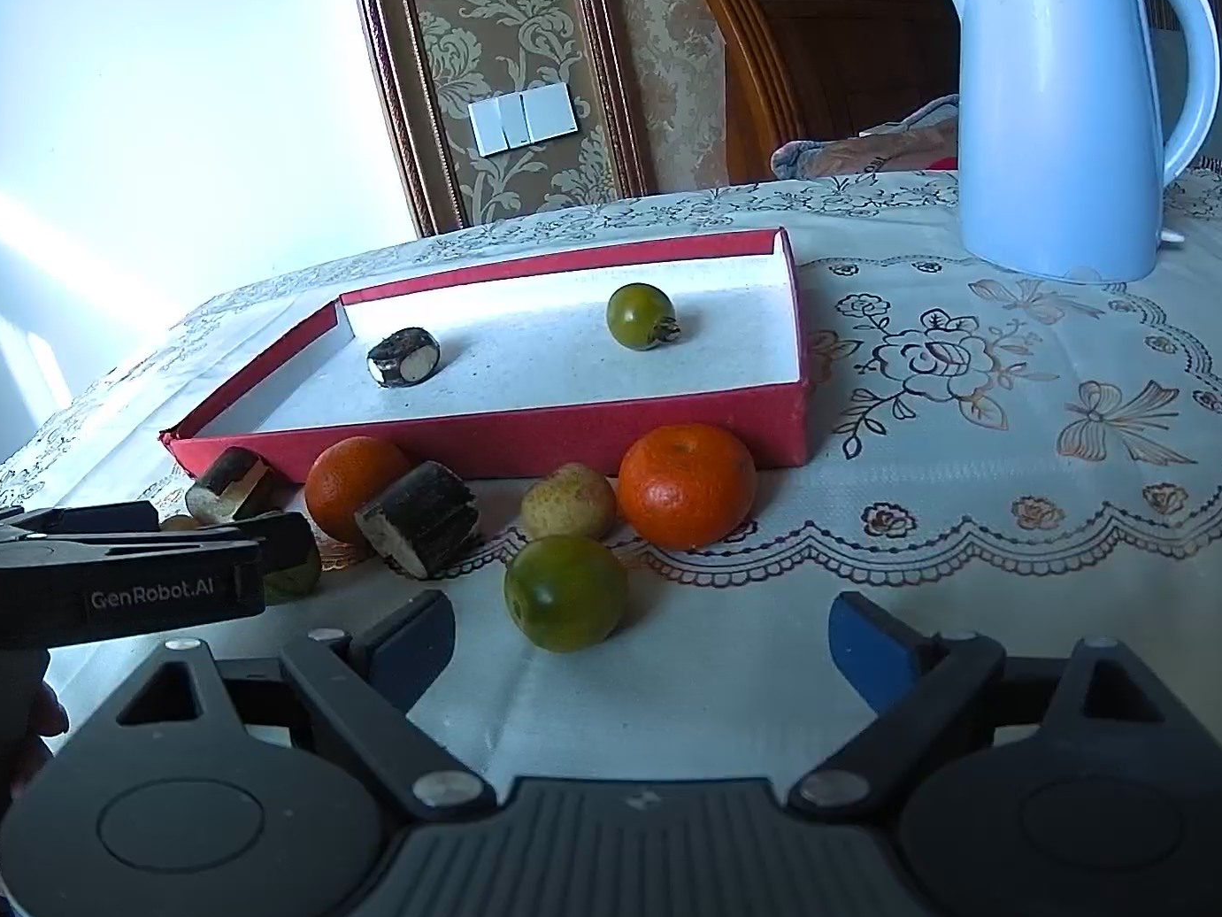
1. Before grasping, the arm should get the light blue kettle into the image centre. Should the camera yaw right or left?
right
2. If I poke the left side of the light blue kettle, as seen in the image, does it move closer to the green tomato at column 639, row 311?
no
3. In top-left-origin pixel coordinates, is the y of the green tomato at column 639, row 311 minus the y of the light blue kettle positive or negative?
positive
